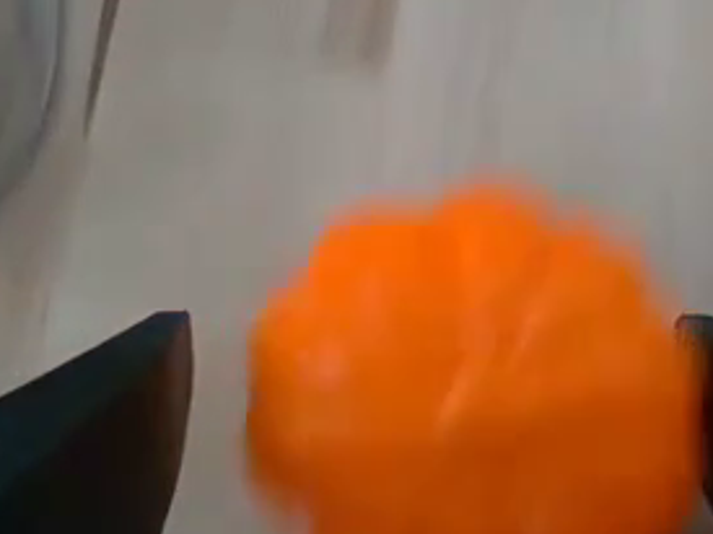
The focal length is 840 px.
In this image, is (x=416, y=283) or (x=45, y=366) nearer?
(x=416, y=283)

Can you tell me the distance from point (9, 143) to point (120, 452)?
64mm

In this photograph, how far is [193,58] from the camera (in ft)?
0.421

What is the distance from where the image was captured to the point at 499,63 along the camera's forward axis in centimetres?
12.6

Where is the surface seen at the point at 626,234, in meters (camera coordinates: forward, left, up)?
(0.121, -0.039, 0.005)

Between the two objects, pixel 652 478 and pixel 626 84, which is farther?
pixel 626 84

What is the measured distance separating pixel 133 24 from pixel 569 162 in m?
0.071

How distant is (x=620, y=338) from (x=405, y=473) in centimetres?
2.5

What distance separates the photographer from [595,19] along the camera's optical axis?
0.413 feet

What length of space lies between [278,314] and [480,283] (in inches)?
0.94

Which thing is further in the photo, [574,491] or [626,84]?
[626,84]

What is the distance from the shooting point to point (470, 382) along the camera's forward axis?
0.084 meters

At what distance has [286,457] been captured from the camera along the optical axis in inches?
3.53

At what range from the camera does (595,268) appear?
0.287 ft

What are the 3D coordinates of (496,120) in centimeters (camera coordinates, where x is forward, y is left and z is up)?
(12.4, -2.1, 2.2)

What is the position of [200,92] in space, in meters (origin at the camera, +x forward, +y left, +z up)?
(0.127, 0.024, 0.027)

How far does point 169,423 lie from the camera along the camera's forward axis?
97 millimetres

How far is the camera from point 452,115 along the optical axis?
4.91 inches

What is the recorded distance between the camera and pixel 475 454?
83mm

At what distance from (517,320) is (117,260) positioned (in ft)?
0.212
